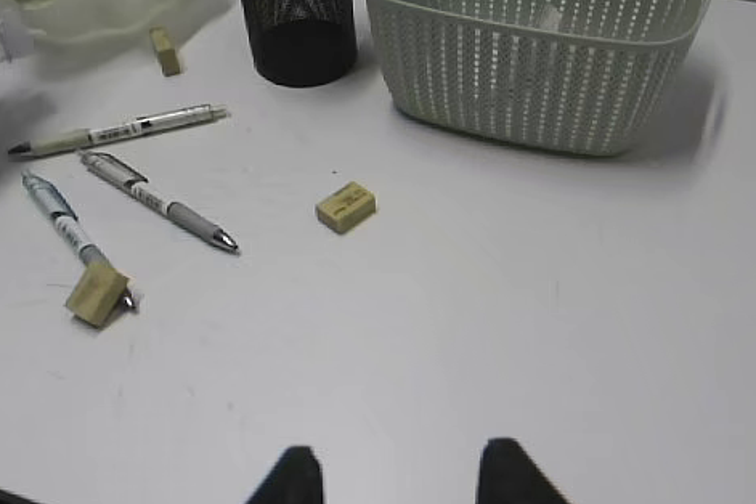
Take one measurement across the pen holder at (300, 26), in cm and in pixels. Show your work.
True span ~ 7.5 cm
Edges: (247, 36), (355, 36)
Span in the image = 355 - 247 = 108 px
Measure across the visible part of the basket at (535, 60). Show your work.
True span ~ 18.2 cm
Edges: (381, 71), (676, 71)
Span in the image = 676 - 381 = 295 px
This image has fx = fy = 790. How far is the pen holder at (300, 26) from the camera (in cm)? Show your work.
Depth = focal length * true span / span in the image = 790 * 7.5 / 108 = 54.9 cm
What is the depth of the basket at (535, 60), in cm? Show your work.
Depth = focal length * true span / span in the image = 790 * 18.2 / 295 = 48.7 cm
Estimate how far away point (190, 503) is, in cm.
36.7
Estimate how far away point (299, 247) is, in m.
0.47
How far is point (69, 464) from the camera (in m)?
0.38
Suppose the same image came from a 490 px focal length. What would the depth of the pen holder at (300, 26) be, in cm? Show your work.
Depth = focal length * true span / span in the image = 490 * 7.5 / 108 = 34.0 cm
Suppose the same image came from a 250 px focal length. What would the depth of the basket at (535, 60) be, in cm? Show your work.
Depth = focal length * true span / span in the image = 250 * 18.2 / 295 = 15.4 cm
